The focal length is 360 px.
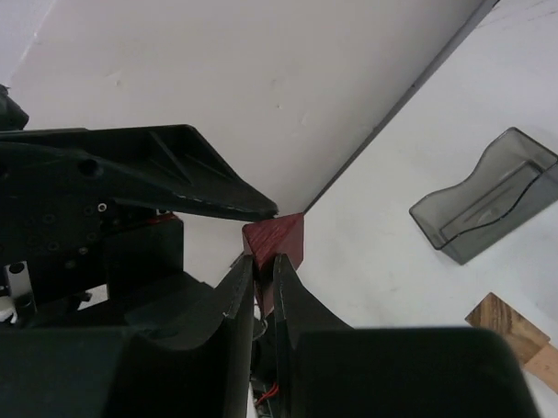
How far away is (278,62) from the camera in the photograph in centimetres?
67.1

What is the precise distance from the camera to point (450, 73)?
640mm

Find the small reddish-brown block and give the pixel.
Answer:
(275, 238)

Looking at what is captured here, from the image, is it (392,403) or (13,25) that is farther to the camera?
(13,25)

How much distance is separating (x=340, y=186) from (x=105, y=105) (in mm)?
451

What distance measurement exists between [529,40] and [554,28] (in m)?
0.031

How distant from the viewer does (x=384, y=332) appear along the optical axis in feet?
0.109

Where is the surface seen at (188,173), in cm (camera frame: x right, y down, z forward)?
(-4.4, -1.7, 17.7)

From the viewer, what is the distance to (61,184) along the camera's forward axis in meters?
0.152

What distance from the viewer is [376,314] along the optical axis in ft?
1.728

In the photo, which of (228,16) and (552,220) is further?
(228,16)

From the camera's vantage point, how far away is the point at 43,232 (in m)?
0.174

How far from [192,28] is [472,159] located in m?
0.486

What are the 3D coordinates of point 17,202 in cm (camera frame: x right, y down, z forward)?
(-11.9, -0.3, 16.2)

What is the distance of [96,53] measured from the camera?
570mm

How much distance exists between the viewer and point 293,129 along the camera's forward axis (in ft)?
2.466

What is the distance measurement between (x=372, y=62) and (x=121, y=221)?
2.187 feet

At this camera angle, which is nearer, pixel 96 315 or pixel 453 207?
pixel 96 315
